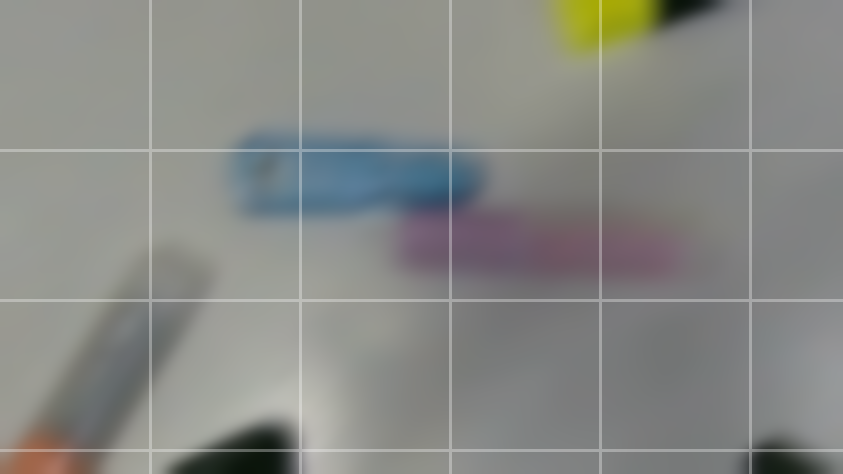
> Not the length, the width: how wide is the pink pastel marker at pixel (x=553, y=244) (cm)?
Width-wise, the pink pastel marker at pixel (x=553, y=244) comes in at 2.0 cm.
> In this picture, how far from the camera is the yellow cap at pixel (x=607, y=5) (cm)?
The camera is separated from the yellow cap at pixel (x=607, y=5) by 29.8 cm.
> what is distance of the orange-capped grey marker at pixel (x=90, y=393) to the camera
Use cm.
The camera is separated from the orange-capped grey marker at pixel (x=90, y=393) by 28.3 cm.
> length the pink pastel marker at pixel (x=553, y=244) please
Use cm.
Along its longest axis, the pink pastel marker at pixel (x=553, y=244) measures 12.1 cm.
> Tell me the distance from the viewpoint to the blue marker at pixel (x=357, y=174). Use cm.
The blue marker at pixel (x=357, y=174) appears at a camera distance of 29.2 cm.
